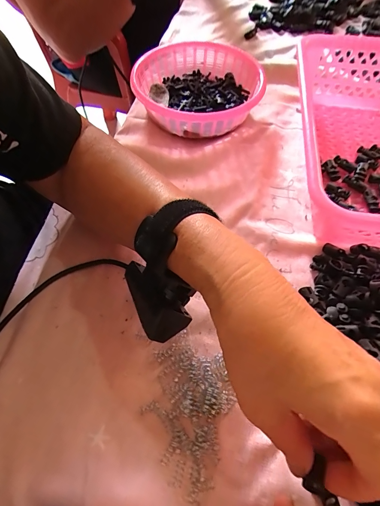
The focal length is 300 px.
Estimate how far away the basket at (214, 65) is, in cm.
40.9
